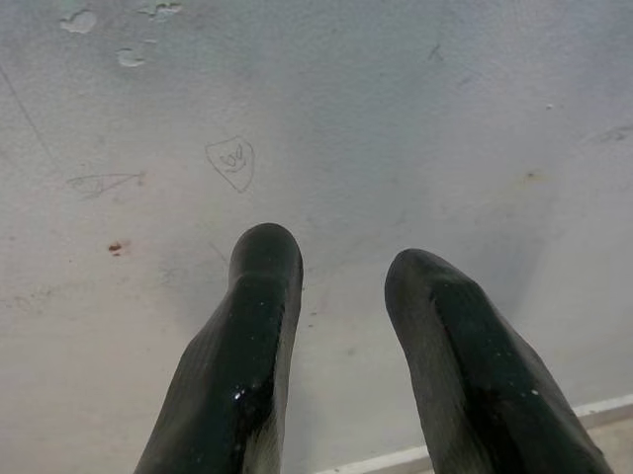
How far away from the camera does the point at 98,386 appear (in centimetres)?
39.6

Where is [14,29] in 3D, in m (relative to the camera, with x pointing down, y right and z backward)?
(-0.107, -0.155, -0.201)

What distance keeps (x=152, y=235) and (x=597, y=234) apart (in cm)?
43.8

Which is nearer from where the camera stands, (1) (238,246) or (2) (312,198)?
(1) (238,246)

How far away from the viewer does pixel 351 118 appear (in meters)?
0.276

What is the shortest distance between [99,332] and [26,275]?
82mm

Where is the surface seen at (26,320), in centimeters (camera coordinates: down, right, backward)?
(6.7, -24.0, -32.4)

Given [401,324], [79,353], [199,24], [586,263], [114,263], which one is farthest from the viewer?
[586,263]

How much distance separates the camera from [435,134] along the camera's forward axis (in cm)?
30.0

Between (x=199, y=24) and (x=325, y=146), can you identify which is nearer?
(x=199, y=24)

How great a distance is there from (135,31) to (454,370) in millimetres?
235

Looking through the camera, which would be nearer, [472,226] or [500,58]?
[500,58]

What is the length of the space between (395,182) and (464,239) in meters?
0.108

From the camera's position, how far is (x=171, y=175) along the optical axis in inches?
10.71

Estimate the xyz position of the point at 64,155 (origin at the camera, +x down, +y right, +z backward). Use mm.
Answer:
(-52, -158, -246)

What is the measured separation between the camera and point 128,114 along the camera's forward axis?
0.240 meters

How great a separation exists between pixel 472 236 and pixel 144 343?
324 millimetres

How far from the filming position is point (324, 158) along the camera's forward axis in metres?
0.292

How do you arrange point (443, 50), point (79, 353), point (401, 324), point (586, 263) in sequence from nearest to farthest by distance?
point (401, 324) → point (443, 50) → point (79, 353) → point (586, 263)

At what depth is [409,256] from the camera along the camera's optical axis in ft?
0.328

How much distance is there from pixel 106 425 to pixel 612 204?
58.2cm

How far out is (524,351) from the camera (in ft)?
0.210

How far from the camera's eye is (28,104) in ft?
0.734
